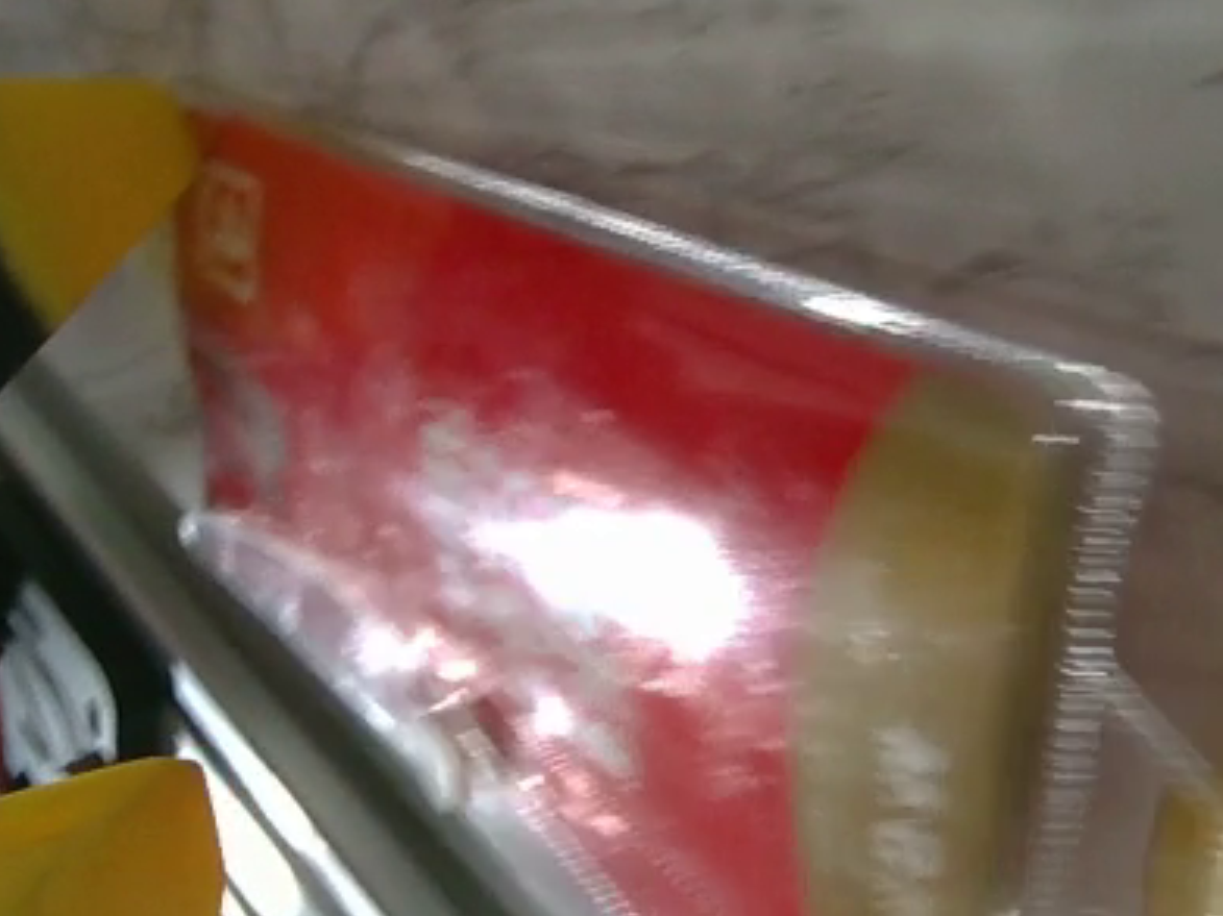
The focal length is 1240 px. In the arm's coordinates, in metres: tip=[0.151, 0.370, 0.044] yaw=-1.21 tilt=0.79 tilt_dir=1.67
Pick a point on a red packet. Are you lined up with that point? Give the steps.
Red packet: at (695, 551)
Where the gripper would land, going straight down: (831, 741)
Error right in the image ≈ -0.016 m
Error up in the image ≈ 0.012 m
Image right, in the arm's axes = (cos(yaw), sin(yaw)) = (cos(-1.21), sin(-1.21)) = (0.353, -0.936)
Image up, in the arm's axes = (-sin(yaw), cos(yaw)) = (0.936, 0.353)
Move = error right × image right + error up × image up = -0.016 × (0.353, -0.936) + 0.012 × (0.936, 0.353) = (0.006, 0.019) m
New position = tip + move = (0.151, 0.370) + (0.006, 0.019) = (0.157, 0.389) m
Length of the move = √(0.006² + 0.019²) = 0.01992 m
Lined up (within 0.02 m)? 0.01992 < 0.02, so yes
